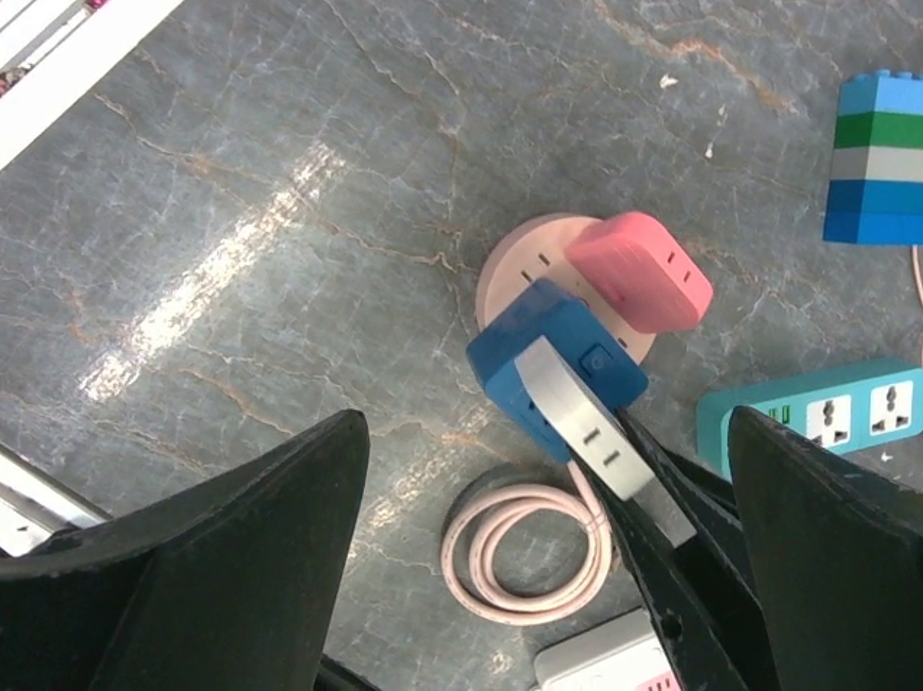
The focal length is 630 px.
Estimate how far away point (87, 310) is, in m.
0.30
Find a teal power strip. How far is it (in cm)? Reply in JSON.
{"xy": [852, 407], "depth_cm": 40.6}
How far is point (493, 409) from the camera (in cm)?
37.2
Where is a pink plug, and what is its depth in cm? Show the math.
Location: (626, 252)
Edge pixels: (598, 224), (695, 326)
Size in pixels = √((695 - 598)² + (326 - 224)²) = 141 px
Actual size ≈ 6.8 cm
Depth = focal length × actual size / size in pixels = 630 × 6.8 / 141 = 30.4 cm
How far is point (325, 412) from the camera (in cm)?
34.5
